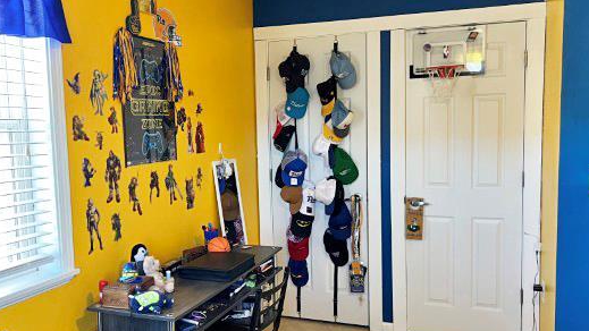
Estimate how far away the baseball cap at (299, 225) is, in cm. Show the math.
Endpoints: (300, 211), (293, 240)
Physical size ≈ 21.7 cm
Apparent size = √((300 - 293)² + (240 - 211)²) = 30 px
Focal length ≈ 560 px
Distance from the camera = focal length × physical size / apparent size = 560 × 21.7 / 30 = 405.1 cm
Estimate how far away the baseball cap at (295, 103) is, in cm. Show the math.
Endpoints: (298, 87), (298, 119)
Physical size ≈ 24.0 cm
Apparent size = 119 - 87 = 32 px
Distance from the camera = focal length × physical size / apparent size = 560 × 24.0 / 32 = 420.0 cm
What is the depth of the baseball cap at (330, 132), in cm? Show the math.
Endpoints: (323, 123), (337, 144)
Physical size ≈ 18.1 cm
Apparent size = √((337 - 323)² + (144 - 123)²) = 25 px
Distance from the camera = focal length × physical size / apparent size = 560 × 18.1 / 25 = 405.4 cm
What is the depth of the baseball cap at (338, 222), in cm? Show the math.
Endpoints: (342, 200), (338, 239)
Physical size ≈ 28.2 cm
Apparent size = √((342 - 338)² + (239 - 200)²) = 39 px
Distance from the camera = focal length × physical size / apparent size = 560 × 28.2 / 39 = 404.9 cm
